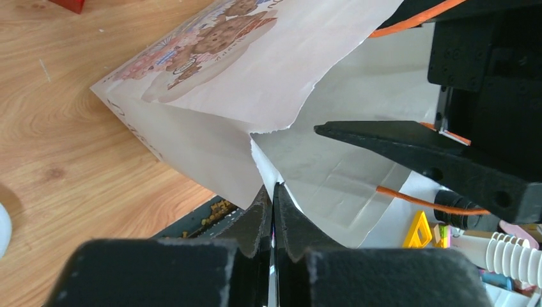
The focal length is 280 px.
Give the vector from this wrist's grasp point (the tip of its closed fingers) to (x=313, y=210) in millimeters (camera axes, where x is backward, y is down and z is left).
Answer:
(-53, 22, -29)

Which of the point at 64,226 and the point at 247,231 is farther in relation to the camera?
the point at 64,226

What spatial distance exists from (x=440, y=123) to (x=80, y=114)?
1.110 ft

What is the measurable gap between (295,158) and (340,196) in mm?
52

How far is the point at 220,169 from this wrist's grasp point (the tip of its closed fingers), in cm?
3.6

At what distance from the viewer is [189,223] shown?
1.247 ft

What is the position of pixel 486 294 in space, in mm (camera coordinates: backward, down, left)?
(-31, 16, -24)

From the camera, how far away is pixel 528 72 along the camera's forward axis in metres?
0.126

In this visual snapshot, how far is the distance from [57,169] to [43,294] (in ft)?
0.420

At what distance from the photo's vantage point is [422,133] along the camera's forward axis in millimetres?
165

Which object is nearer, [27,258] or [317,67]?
[317,67]

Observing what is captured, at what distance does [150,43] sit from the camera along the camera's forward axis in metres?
0.331

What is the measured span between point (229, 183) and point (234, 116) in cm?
6.1

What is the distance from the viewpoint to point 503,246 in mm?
708

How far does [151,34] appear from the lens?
0.332m

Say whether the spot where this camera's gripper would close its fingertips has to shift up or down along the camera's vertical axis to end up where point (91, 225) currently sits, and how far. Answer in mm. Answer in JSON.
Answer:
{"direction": "down", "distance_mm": 59}

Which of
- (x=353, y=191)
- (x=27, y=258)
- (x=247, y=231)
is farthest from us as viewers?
(x=27, y=258)

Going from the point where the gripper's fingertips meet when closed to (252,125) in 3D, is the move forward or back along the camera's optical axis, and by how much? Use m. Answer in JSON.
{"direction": "back", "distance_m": 0.037}

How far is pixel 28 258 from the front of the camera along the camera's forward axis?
271 mm

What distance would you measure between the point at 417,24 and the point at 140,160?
0.309 meters

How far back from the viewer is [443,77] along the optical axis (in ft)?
0.558

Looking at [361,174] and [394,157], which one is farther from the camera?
[361,174]

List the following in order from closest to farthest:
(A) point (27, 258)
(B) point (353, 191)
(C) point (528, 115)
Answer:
1. (C) point (528, 115)
2. (B) point (353, 191)
3. (A) point (27, 258)

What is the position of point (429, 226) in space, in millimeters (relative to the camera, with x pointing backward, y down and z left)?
(-740, 189, -415)

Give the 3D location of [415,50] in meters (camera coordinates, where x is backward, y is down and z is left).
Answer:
(-0.233, -0.090, -0.118)

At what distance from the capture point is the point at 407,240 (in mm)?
680

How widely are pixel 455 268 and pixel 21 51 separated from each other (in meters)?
0.371
